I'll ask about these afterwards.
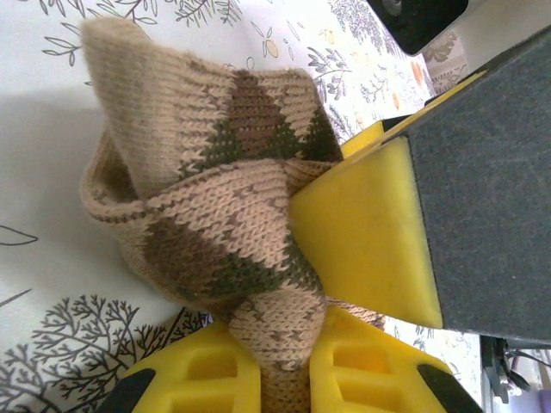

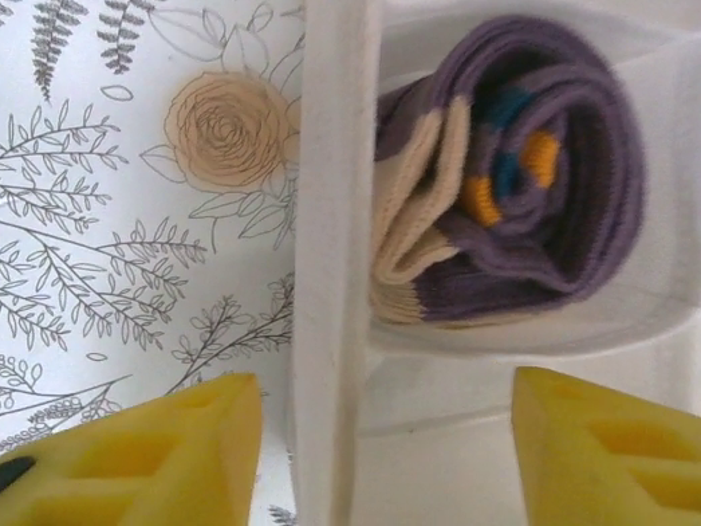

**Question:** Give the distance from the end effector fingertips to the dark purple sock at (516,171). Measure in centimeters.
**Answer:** 5.1

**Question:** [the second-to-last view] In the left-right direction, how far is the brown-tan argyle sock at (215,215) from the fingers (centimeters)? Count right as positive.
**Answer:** -1.2

